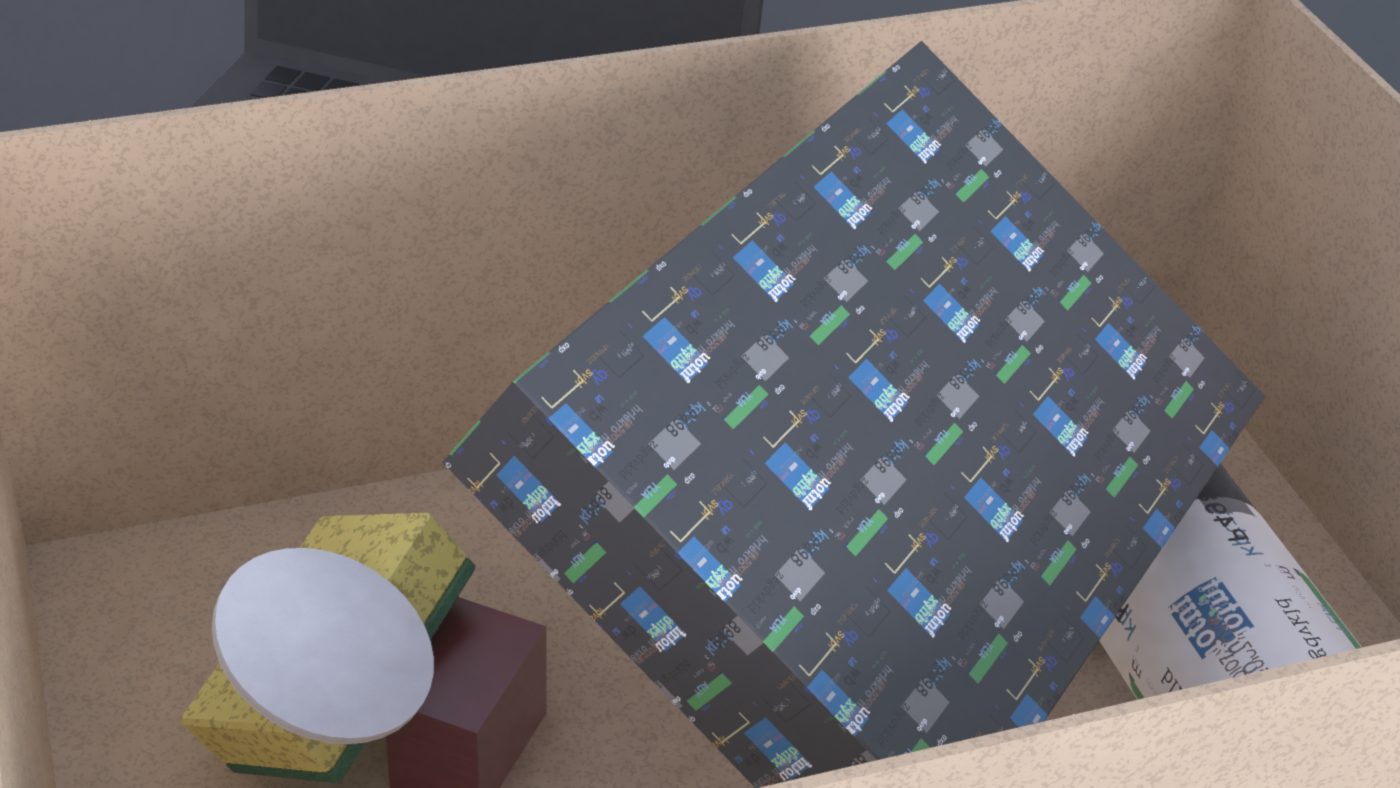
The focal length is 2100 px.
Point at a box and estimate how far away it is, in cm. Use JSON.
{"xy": [866, 441], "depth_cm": 73.7}
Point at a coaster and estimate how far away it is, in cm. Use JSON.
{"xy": [322, 646], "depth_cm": 78.6}
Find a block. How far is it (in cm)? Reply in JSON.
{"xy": [474, 702], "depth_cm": 83.1}
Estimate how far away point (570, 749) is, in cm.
88.3
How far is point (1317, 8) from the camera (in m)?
1.41
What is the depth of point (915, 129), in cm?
84.0
